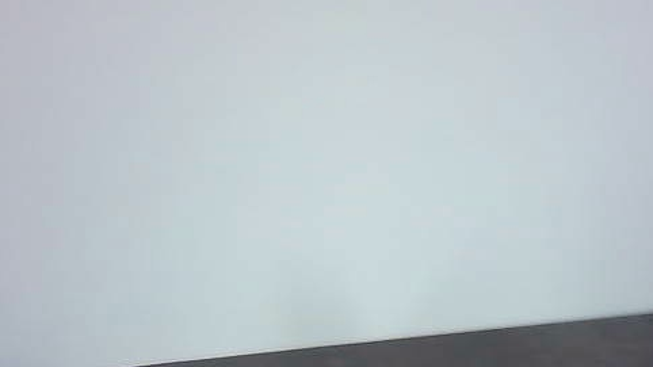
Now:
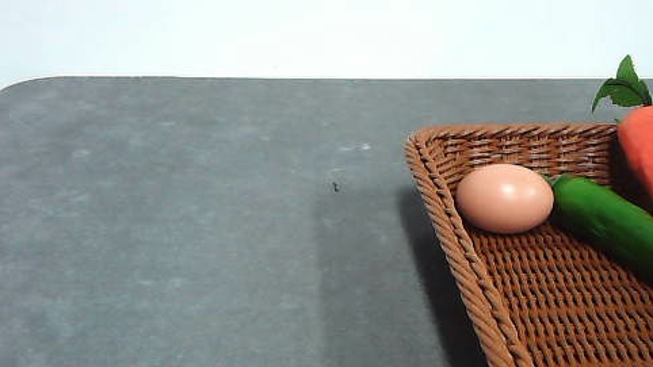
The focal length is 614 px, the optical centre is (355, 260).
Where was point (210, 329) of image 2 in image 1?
out of view
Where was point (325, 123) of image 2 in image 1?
out of view
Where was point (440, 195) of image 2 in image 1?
out of view
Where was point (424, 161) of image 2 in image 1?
out of view
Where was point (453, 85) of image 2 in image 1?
[430, 346]
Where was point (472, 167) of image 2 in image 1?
out of view
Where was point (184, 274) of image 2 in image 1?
out of view
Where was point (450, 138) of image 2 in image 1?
out of view
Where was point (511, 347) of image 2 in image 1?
out of view
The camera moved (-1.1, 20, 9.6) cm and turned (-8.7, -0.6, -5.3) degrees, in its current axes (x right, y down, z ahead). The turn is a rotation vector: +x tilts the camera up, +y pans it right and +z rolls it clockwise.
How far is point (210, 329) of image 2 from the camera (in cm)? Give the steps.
Same point in image 1: out of view, so can't triangulate
Depth by eye ≈ 33.0 cm
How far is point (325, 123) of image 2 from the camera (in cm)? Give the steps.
Same point in image 1: out of view, so can't triangulate
Depth by eye ≈ 59.5 cm
